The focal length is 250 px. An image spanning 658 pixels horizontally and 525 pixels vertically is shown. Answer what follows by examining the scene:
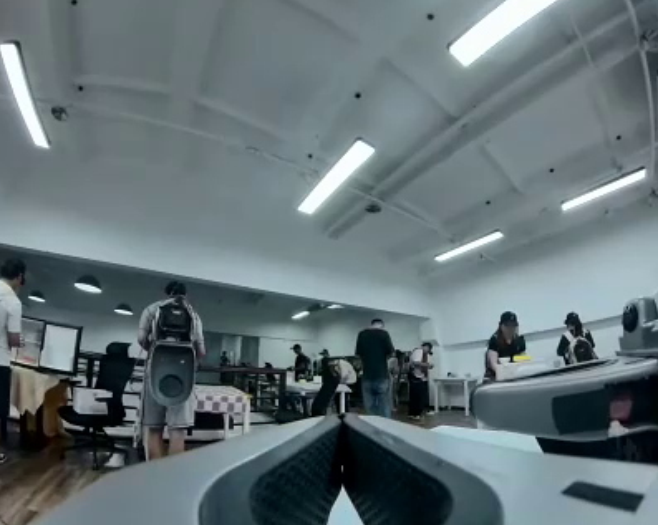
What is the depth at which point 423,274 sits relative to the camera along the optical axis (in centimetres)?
557.7

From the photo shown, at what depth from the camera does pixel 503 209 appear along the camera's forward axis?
343.3cm

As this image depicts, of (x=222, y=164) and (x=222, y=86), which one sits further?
(x=222, y=164)

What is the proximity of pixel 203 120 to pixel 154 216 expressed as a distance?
1415 mm

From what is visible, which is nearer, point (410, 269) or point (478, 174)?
point (478, 174)

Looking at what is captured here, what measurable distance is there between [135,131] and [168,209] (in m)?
1.125

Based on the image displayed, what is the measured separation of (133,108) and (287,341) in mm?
4922

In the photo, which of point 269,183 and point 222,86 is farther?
point 269,183

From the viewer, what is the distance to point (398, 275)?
5.113m

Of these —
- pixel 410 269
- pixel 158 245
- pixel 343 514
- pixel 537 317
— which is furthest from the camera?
pixel 410 269

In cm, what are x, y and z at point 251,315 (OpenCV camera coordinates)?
(-178.0, 118.3, 545.5)

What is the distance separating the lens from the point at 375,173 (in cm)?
332.9

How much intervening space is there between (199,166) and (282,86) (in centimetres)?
170.2

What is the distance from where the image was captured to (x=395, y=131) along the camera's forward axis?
273.2cm

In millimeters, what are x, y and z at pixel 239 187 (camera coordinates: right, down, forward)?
(-1357, -1158, 3695)

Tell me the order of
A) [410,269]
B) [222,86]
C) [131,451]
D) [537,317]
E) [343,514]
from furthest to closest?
[410,269], [537,317], [222,86], [131,451], [343,514]

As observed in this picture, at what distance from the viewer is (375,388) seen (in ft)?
9.168

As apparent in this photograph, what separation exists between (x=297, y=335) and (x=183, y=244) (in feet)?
10.609

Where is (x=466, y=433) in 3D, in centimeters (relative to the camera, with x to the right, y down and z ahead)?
(56.9, 68.8, 79.9)

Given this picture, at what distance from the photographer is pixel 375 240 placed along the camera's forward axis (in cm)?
480.0

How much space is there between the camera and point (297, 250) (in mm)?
4053

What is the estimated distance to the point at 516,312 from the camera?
3.922m

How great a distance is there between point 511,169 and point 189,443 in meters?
5.180
